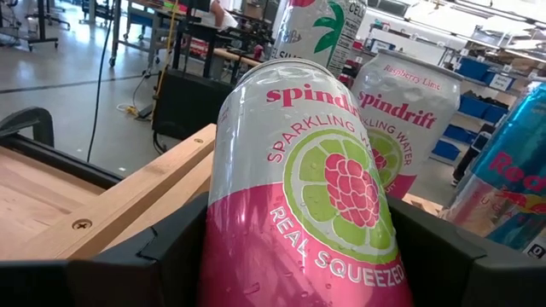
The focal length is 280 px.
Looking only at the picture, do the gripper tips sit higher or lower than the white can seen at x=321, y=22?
lower

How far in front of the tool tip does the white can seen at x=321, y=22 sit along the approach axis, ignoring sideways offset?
0.108m

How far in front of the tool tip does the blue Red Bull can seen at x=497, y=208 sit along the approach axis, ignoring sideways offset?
0.069m

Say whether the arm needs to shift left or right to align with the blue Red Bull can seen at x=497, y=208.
right

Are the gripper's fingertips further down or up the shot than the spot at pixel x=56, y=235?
up

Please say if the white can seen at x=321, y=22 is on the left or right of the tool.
right

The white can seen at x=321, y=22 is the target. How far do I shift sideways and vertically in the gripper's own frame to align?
0.023m right / 0.074m up

